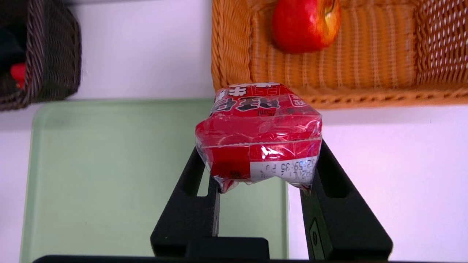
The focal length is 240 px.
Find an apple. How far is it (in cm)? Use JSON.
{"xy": [306, 24], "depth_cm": 25.6}
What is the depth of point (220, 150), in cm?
7.7
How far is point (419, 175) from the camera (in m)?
0.31
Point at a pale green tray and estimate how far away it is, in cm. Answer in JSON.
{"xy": [112, 146], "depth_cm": 35.3}
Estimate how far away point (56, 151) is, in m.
0.36
